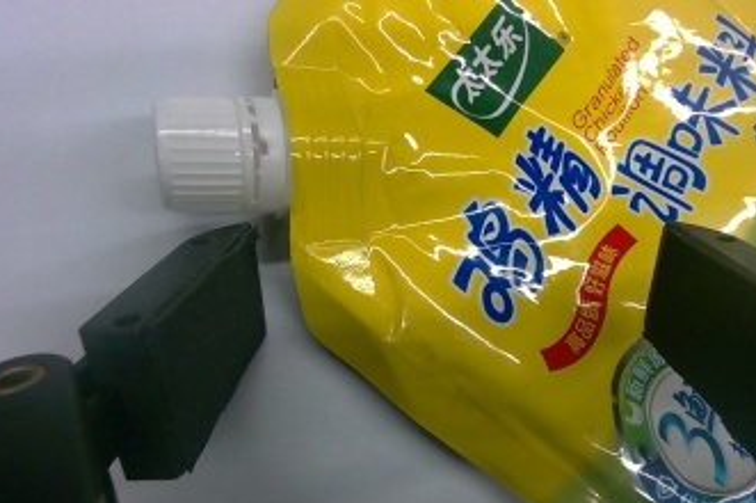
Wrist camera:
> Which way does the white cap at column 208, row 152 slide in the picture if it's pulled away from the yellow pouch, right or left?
Left.
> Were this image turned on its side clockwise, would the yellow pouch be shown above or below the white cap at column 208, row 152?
Below.
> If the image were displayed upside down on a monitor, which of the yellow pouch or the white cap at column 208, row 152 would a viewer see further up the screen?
The yellow pouch.
